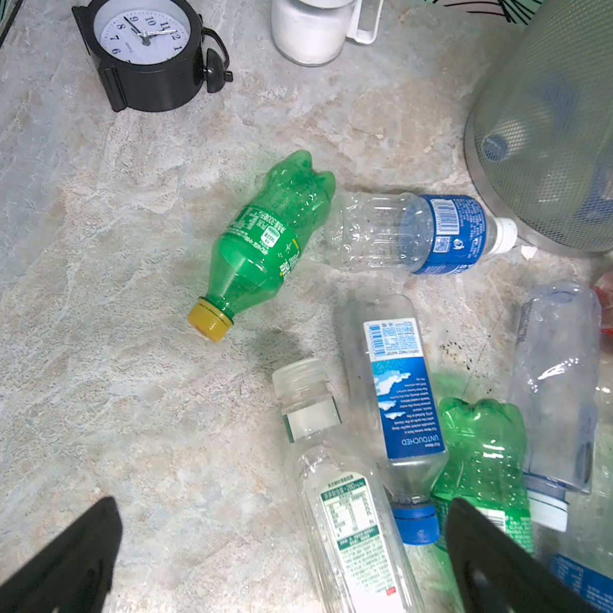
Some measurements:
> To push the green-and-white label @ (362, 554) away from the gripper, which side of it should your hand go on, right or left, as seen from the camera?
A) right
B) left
B
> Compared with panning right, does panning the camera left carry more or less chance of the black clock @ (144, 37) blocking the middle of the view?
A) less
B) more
B
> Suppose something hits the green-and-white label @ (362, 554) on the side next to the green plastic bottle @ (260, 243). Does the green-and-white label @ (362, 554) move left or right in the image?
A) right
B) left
A
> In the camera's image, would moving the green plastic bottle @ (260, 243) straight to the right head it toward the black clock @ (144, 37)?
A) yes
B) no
B
